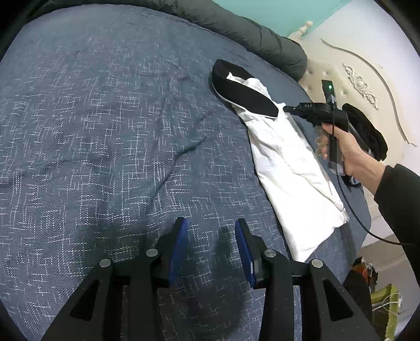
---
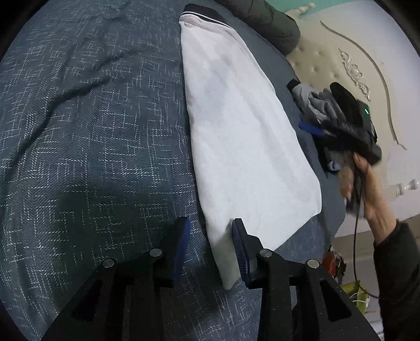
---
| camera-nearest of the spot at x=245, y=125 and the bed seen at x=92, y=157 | The bed seen at x=92, y=157. |
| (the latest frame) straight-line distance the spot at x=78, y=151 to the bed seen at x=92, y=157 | 0.011m. |
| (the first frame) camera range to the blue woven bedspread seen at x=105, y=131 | 0.113m. |
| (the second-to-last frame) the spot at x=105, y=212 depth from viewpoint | 0.089m. |
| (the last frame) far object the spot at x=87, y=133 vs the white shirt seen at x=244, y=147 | The white shirt seen at x=244, y=147. |
